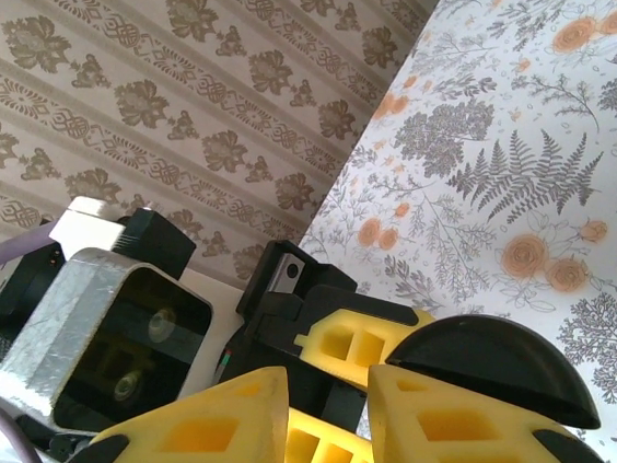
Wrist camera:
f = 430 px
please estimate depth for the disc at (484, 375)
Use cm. 8.8 cm.
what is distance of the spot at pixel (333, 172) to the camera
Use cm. 75.1 cm.
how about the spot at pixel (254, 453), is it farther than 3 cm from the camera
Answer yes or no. Yes.
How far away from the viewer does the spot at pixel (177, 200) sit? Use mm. 663 mm.
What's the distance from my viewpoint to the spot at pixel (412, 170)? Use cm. 53.1 cm.
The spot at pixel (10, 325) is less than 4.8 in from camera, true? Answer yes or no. No.
